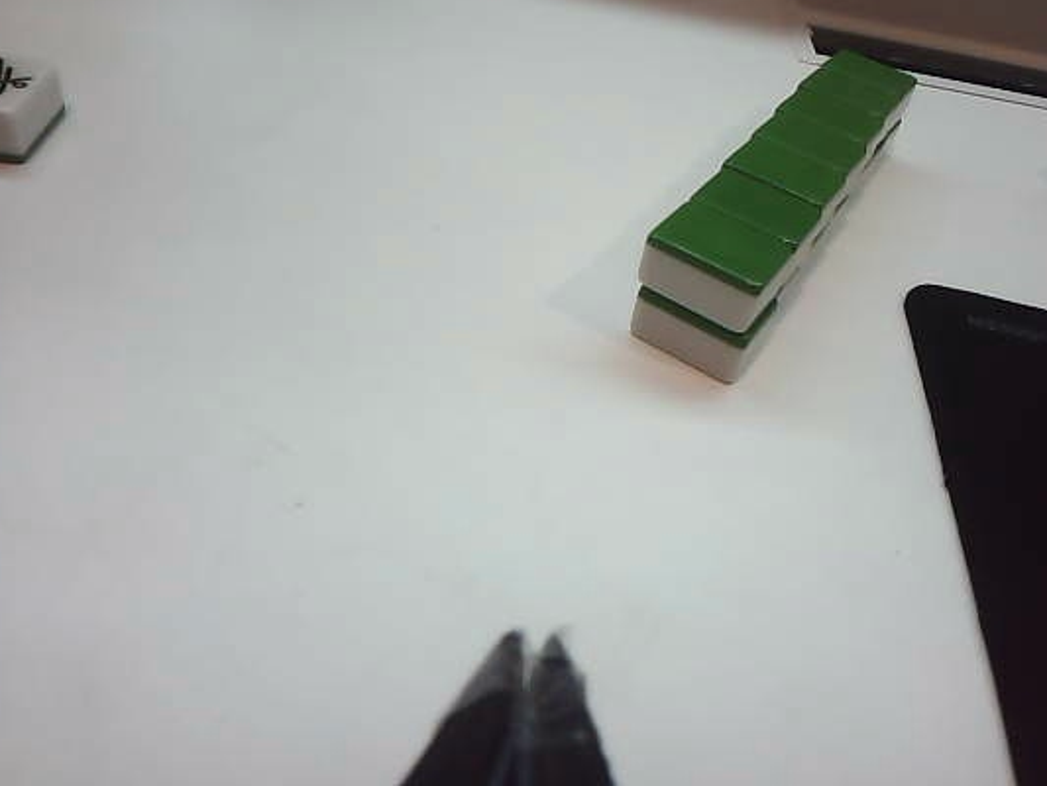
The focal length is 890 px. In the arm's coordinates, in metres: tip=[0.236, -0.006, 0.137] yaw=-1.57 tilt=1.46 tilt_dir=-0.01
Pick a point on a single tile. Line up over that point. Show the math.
Single tile: at (12, 109)
Going straight down, the gripper lands: below the picture
Gap right in the picture ≈ -0.204 m
Gap up in the picture ≈ 0.253 m
Picture right, in the arm's axes = (cos(yaw), sin(yaw)) = (cos(-1.57), sin(-1.57)) = (0.001, -1.000)
Picture up, in the arm's axes = (-sin(yaw), cos(yaw)) = (1.000, 0.001)
Move = gap right × picture right + gap up × picture up = -0.204 × (0.001, -1.000) + 0.253 × (1.000, 0.001) = (0.253, 0.204) m
Goal = tip + move = (0.236, -0.006) + (0.253, 0.204) = (0.489, 0.198) m
Distance to move = √(0.253² + 0.204²) = 0.325 m
Lined up before the move (within 0.02 m)? 0.325 ≥ 0.02, so no
